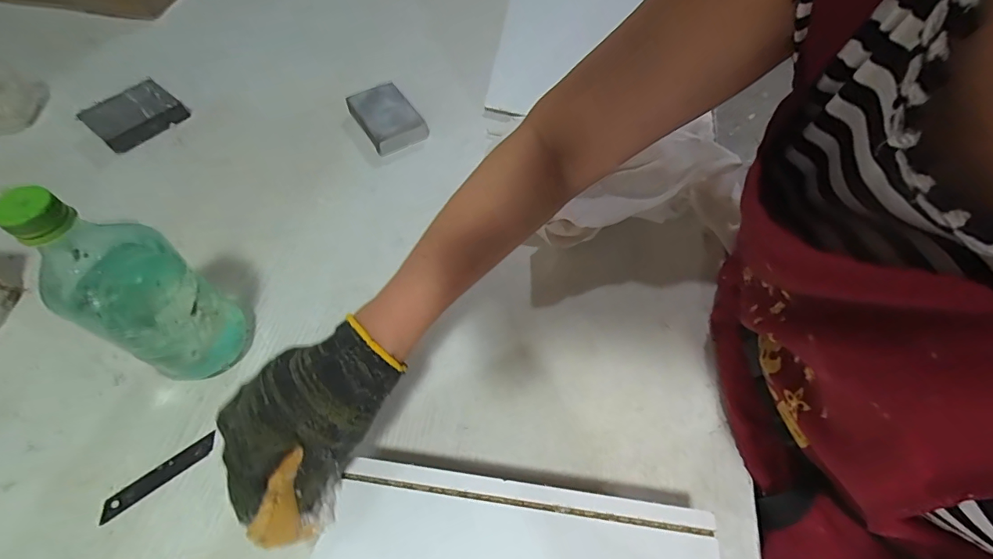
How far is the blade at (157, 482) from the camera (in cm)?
37.1
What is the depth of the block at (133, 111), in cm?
57.2
